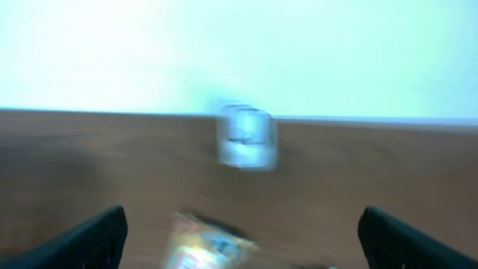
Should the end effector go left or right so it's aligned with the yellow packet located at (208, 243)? left
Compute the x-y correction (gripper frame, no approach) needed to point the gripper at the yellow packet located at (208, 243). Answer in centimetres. 5.8 cm left, then 29.5 cm down
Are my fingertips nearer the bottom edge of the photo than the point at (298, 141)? yes
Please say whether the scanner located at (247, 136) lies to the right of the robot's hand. yes
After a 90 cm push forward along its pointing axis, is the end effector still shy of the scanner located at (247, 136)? no
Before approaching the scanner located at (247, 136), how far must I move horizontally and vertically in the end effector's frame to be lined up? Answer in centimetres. 1.4 cm right, then 16.2 cm down
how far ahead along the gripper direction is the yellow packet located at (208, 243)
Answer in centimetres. 23.5 cm
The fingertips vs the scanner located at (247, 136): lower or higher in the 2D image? lower
